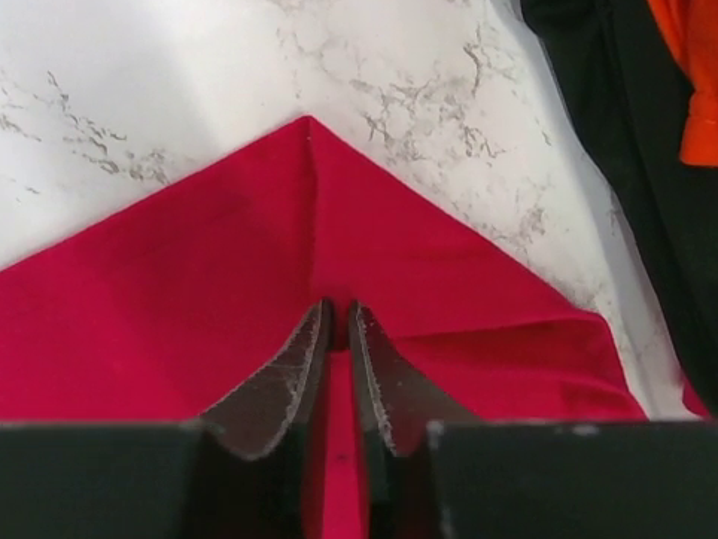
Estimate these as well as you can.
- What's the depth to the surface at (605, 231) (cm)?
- 18.2 cm
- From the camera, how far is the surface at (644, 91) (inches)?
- 5.8 in
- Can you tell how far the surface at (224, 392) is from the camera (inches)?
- 6.1 in
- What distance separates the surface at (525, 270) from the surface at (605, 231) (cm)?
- 3.3 cm
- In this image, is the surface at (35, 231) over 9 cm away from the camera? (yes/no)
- yes
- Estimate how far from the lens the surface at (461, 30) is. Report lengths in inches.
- 6.4 in
